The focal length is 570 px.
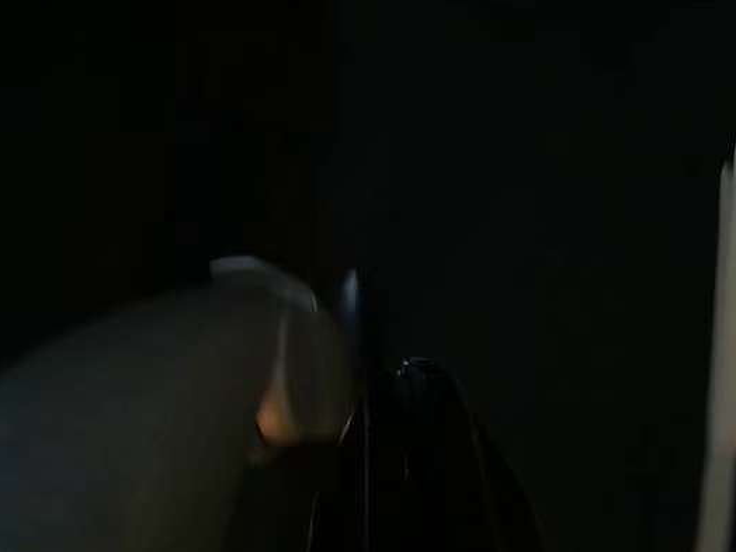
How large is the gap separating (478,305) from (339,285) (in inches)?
5.92

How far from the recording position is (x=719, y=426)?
59.7 centimetres

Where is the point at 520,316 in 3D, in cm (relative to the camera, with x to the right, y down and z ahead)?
(16.2, 4.3, 60.6)

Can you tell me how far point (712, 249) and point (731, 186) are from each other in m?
0.069

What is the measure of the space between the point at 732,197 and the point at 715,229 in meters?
0.039

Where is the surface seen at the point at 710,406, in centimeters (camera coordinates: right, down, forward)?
(35.8, 13.7, 59.6)

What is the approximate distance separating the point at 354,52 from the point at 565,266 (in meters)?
0.316

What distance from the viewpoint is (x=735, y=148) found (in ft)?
1.938

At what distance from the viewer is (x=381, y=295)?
0.615m

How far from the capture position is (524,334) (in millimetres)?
606

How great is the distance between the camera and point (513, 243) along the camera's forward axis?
1.979 feet

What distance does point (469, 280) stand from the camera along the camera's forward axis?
607 millimetres

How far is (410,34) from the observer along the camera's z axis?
59.5 centimetres

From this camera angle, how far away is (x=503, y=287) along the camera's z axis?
23.84 inches

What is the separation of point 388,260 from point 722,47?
40.4 centimetres

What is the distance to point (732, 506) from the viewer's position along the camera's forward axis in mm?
602

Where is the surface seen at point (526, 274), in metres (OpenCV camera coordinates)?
(0.167, -0.001, 0.603)

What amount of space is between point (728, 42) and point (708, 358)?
32.4 centimetres
